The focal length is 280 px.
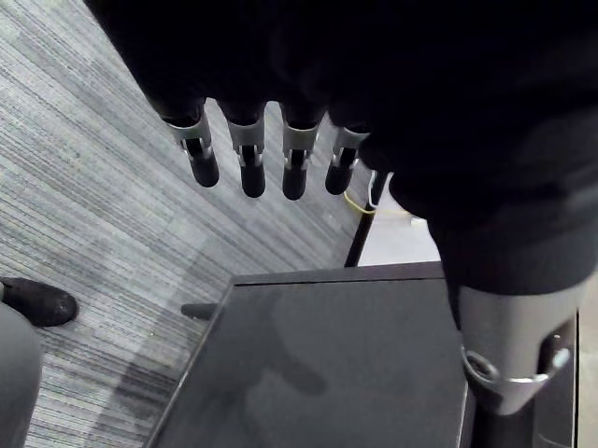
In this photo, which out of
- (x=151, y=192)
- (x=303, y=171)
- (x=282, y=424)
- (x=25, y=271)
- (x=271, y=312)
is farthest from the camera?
(x=151, y=192)

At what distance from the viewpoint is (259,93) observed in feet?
0.25

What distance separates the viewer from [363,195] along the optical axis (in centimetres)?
105.8

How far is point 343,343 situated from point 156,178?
1.820 ft

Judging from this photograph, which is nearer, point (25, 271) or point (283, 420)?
point (283, 420)

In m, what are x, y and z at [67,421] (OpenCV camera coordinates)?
(-0.409, 0.322, 0.474)

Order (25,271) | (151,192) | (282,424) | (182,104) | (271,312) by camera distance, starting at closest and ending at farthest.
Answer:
(182,104) < (282,424) < (271,312) < (25,271) < (151,192)

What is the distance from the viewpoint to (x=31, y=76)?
483mm

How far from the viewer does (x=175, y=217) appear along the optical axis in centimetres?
62.0

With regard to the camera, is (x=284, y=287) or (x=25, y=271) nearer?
(x=284, y=287)

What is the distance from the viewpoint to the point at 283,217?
0.82 m

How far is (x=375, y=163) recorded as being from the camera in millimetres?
61

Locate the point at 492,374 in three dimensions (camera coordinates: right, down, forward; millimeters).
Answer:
(44, 33, 66)

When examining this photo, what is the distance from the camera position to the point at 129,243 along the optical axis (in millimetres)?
560

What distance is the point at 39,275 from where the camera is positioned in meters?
0.47

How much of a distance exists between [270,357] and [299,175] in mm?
197

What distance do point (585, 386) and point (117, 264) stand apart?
0.65 metres

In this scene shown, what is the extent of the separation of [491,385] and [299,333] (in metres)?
0.22

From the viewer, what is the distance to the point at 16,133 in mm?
467

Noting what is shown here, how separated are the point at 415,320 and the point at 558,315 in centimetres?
15.6

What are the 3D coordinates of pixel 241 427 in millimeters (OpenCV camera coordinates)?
(-59, 175, 255)

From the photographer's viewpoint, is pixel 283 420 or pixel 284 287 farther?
pixel 284 287

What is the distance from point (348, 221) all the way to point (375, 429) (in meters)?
0.85
